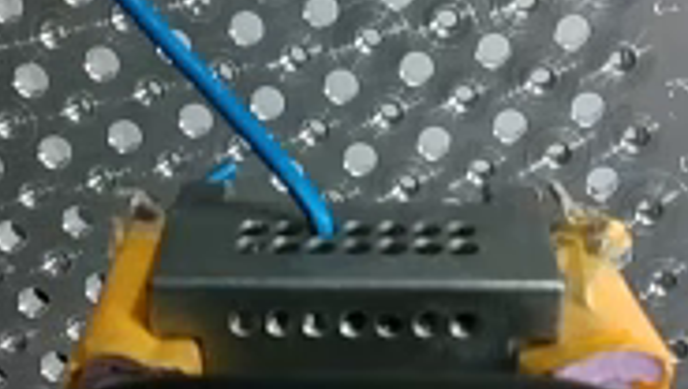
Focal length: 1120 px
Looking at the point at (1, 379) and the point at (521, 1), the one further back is the point at (1, 379).
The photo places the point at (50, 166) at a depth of 30.6 cm.
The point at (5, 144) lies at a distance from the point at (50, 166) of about 1.3 cm.
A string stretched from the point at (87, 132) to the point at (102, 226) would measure 2.7 cm.
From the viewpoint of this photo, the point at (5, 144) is 30.6 cm away.
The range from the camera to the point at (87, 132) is 30.2 cm.
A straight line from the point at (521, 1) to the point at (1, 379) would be 18.5 cm long.
